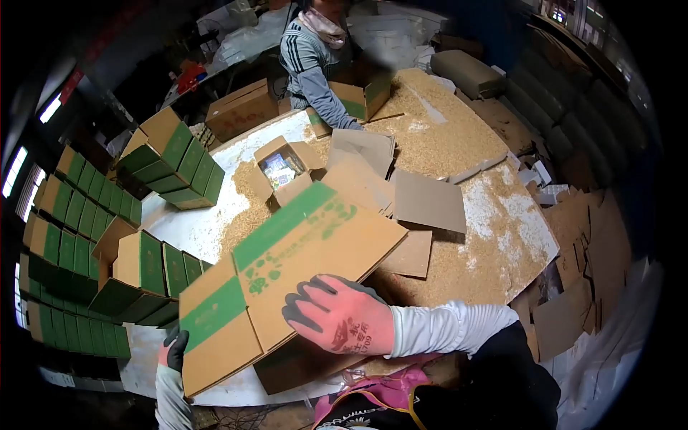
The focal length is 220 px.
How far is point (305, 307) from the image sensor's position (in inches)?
9.20

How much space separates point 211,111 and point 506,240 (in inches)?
90.86

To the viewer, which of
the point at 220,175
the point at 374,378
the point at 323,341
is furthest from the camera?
the point at 220,175

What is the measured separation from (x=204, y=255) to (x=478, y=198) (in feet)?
3.684

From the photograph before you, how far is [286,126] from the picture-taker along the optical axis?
3.468 feet

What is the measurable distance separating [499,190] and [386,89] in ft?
2.281

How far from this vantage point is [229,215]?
2.859 ft

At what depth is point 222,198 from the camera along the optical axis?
3.032ft

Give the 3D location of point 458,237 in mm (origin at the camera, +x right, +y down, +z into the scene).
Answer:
(417, 88, 650)

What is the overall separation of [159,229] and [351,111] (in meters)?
1.189

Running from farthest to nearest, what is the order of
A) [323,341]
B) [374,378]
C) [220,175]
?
1. [220,175]
2. [374,378]
3. [323,341]

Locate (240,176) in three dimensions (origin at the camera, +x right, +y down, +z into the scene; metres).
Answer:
(-0.421, -0.158, 0.922)

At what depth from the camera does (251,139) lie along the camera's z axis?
1.073 metres

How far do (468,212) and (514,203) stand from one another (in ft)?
0.783

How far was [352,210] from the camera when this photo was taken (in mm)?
360

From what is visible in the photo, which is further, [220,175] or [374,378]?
[220,175]

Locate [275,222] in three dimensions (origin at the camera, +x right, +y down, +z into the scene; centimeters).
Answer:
(-12.2, 2.3, 44.6)

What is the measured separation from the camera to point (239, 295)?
1.067ft

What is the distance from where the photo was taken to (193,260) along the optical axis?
64.9cm

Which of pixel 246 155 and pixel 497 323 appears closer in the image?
pixel 497 323

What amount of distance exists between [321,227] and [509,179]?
84.3 centimetres

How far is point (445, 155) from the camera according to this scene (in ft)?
2.336
